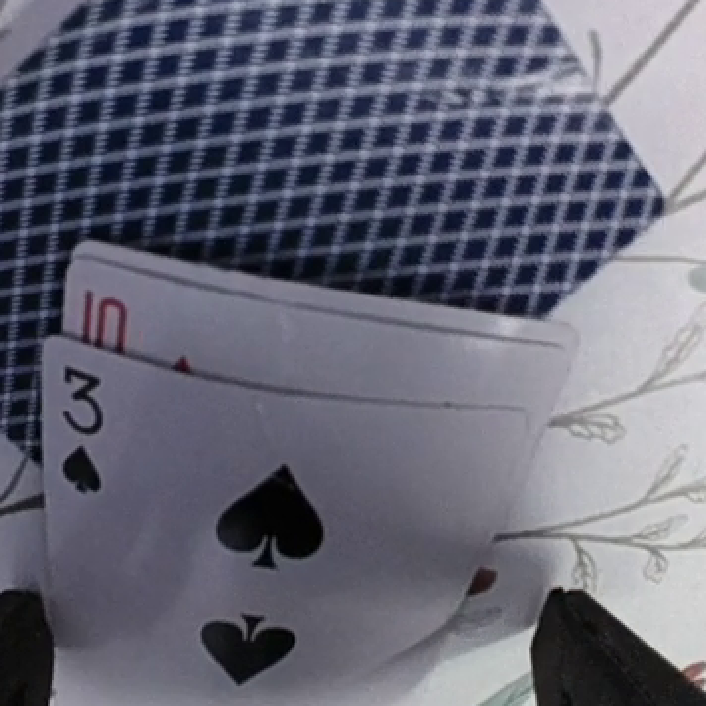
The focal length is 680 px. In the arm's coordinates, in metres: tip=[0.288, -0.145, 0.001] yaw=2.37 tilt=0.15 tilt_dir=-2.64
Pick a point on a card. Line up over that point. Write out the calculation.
Card: at (264, 552)
Going straight down, the gripper lands at: (294, 632)
Error right in the picture ~ -0.004 m
Error up in the picture ~ 0.021 m
Picture right, in the arm's axes = (cos(yaw), sin(yaw)) = (cos(2.37), sin(2.37)) = (-0.717, 0.697)
Picture up, in the arm's axes = (-sin(yaw), cos(yaw)) = (-0.697, -0.717)
Move = error right * picture right + error up * picture up = -0.004 * (-0.717, 0.697) + 0.021 * (-0.697, -0.717) = (-0.012, -0.018) m
Goal = tip + move = (0.288, -0.145) + (-0.012, -0.018) = (0.276, -0.163) m
Length of the move = sqrt((-0.012)**2 + (-0.018)**2) = 0.022 m
Lined up to begin with (within 0.02 m)? 0.022 >= 0.02, so no
